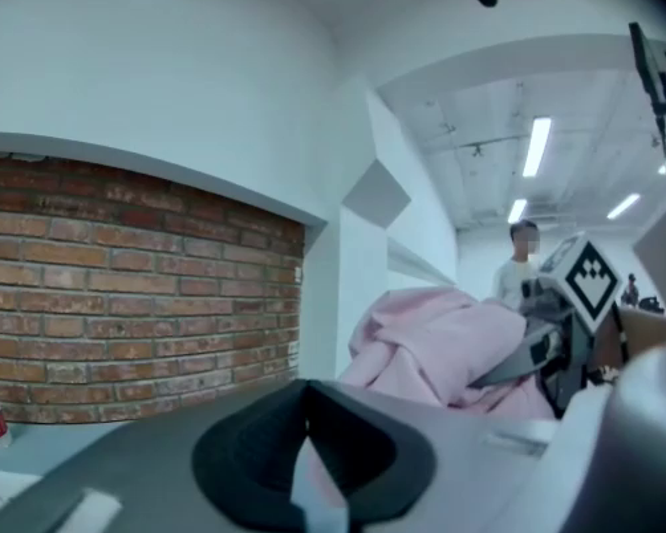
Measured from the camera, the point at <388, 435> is 5.4 centimetres away.
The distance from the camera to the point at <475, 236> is 442.3 centimetres.
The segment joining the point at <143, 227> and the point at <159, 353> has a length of 34.8 centimetres.
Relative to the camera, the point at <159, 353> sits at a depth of 38.7 centimetres.
